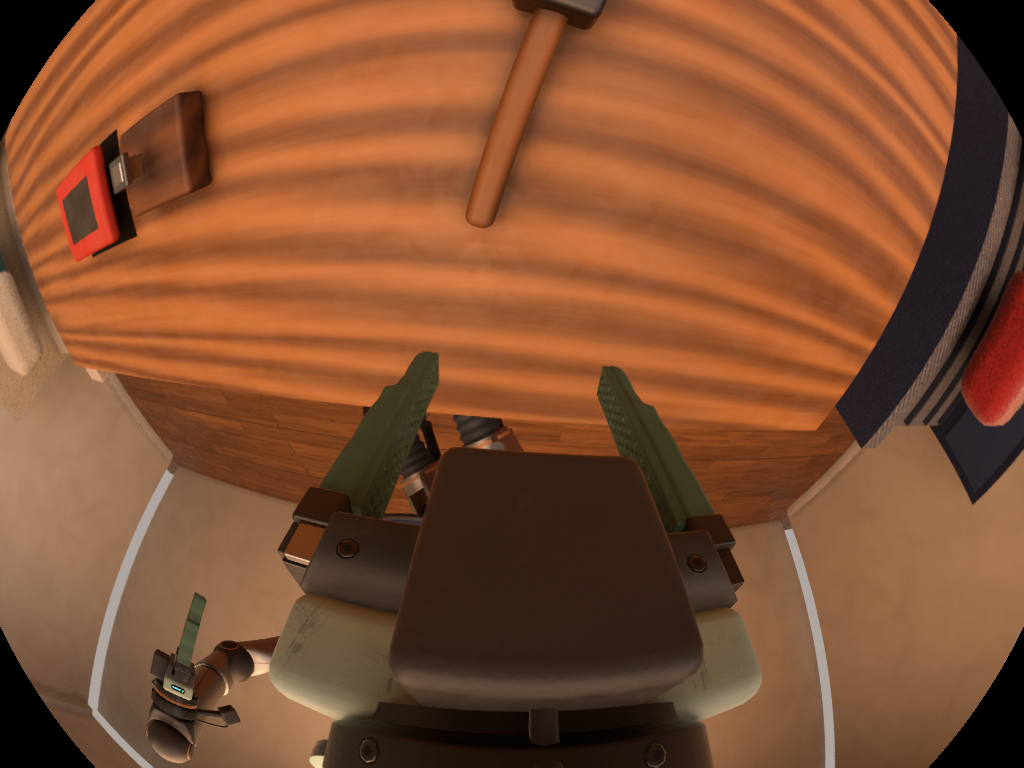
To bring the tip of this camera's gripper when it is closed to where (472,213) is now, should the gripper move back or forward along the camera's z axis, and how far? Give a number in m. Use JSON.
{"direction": "forward", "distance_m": 0.047}

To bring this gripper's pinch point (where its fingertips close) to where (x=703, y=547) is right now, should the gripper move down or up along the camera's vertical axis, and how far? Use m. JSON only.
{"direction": "down", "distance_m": 0.039}

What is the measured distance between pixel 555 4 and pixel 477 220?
0.159 meters

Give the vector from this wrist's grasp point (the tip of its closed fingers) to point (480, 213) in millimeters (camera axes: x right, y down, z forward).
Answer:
(-26, -112, 46)

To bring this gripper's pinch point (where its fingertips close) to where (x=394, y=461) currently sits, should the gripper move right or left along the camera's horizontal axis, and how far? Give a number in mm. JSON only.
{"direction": "left", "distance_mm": 41}

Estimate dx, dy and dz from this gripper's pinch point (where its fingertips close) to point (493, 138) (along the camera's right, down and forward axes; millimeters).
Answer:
(-16, -152, 10)

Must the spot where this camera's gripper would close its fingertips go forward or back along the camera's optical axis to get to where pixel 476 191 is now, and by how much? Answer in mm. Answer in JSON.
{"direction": "forward", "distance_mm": 36}

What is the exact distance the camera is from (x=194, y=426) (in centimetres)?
182.8

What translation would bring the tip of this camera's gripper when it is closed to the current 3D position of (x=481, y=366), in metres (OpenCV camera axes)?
(-0.034, -0.012, 0.167)

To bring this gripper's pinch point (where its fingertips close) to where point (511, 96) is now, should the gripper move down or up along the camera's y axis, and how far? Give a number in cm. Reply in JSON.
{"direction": "up", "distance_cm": 17.2}

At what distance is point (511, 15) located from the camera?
0.130 metres

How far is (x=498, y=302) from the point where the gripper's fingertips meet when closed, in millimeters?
136

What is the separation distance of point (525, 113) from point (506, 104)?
0.013m

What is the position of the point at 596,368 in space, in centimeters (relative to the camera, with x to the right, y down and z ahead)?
(8.4, -1.5, 33.2)

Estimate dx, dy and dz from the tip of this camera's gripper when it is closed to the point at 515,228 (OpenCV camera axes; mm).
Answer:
(-1, -114, 74)

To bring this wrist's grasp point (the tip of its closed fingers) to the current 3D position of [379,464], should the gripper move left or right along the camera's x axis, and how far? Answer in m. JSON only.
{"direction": "left", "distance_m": 0.041}

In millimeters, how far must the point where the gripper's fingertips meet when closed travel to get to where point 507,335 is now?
147

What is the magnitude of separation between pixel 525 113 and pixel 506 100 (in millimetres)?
15

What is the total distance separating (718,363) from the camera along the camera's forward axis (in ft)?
1.047

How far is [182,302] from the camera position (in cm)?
27.8
